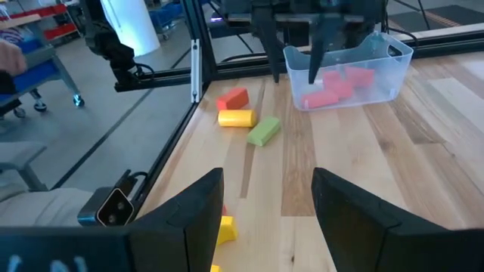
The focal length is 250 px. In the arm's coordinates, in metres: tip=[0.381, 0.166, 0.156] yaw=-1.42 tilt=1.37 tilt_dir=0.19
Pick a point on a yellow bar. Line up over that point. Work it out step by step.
Yellow bar: at (240, 118)
Where the gripper would land: below the picture
Error right in the picture ≈ -0.043 m
Error up in the picture ≈ 0.290 m
Picture right, in the arm's axes = (cos(yaw), sin(yaw)) = (cos(-1.42), sin(-1.42)) = (0.150, -0.989)
Picture up, in the arm's axes = (-sin(yaw), cos(yaw)) = (0.989, 0.150)
Move = error right × picture right + error up × picture up = -0.043 × (0.150, -0.989) + 0.290 × (0.989, 0.150) = (0.280, 0.086) m
New position = tip + move = (0.381, 0.166) + (0.280, 0.086) = (0.661, 0.252) m
Length of the move = √(0.280² + 0.086²) = 0.293 m
Lined up to begin with (within 0.02 m)? 0.293 ≥ 0.02, so no
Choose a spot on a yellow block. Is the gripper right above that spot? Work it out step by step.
Yellow block: at (228, 233)
Where the gripper would land: below the picture
Error right in the picture ≈ -0.058 m
Error up in the picture ≈ 0.081 m
Picture right, in the arm's axes = (cos(yaw), sin(yaw)) = (cos(-1.42), sin(-1.42)) = (0.150, -0.989)
Picture up, in the arm's axes = (-sin(yaw), cos(yaw)) = (0.989, 0.150)
Move = error right × picture right + error up × picture up = -0.058 × (0.150, -0.989) + 0.081 × (0.989, 0.150) = (0.071, 0.070) m
New position = tip + move = (0.381, 0.166) + (0.071, 0.070) = (0.452, 0.236) m
Length of the move = √(0.071² + 0.070²) = 0.100 m
Lined up (within 0.02 m)? 0.100 ≥ 0.02, so no
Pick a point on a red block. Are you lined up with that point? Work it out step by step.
Red block: at (360, 75)
Where the gripper would land: below the picture
Error right in the picture ≈ 0.159 m
Error up in the picture ≈ 0.300 m
Picture right, in the arm's axes = (cos(yaw), sin(yaw)) = (cos(-1.42), sin(-1.42)) = (0.150, -0.989)
Picture up, in the arm's axes = (-sin(yaw), cos(yaw)) = (0.989, 0.150)
Move = error right × picture right + error up × picture up = 0.159 × (0.150, -0.989) + 0.300 × (0.989, 0.150) = (0.321, -0.112) m
New position = tip + move = (0.381, 0.166) + (0.321, -0.112) = (0.702, 0.054) m
Length of the move = √(0.321² + (-0.112)²) = 0.340 m
Lined up (within 0.02 m)? 0.340 ≥ 0.02, so no
